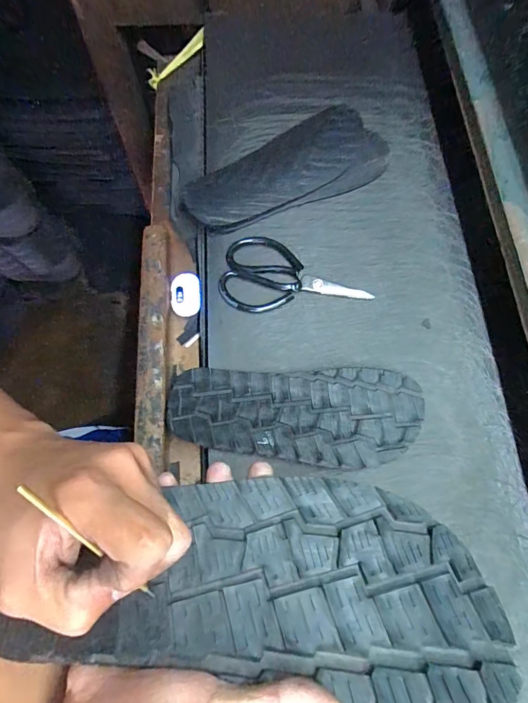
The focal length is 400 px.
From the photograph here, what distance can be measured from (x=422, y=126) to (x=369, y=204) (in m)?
0.159

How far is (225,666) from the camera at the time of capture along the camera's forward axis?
20.1 cm

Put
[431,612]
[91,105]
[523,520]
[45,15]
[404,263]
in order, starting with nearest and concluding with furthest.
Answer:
[431,612] < [523,520] < [404,263] < [45,15] < [91,105]

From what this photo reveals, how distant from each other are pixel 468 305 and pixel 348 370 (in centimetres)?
18.3

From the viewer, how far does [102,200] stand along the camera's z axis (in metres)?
1.446

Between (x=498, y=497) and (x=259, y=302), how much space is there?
1.141 ft

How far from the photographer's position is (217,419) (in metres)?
0.443

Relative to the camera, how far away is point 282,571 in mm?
229

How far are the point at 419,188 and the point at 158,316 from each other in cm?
39.9

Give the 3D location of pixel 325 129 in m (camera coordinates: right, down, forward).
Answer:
(0.088, -0.317, 0.549)

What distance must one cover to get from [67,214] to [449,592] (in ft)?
5.352

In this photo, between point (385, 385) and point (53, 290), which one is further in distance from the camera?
point (53, 290)

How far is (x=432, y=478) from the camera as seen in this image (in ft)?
1.444

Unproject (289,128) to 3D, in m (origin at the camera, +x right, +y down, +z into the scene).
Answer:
(0.038, -0.327, 0.563)

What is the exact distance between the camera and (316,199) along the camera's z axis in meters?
0.533

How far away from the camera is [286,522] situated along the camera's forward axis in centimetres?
24.3

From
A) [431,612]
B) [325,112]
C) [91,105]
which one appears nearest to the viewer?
[431,612]

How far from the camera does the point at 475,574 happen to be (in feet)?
0.763

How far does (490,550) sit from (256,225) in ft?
1.507

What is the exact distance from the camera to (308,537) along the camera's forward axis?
0.781 ft

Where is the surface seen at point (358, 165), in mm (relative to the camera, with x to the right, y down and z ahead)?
(132, -260, 538)

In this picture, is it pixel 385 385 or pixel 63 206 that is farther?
pixel 63 206

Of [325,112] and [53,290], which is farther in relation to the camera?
[53,290]
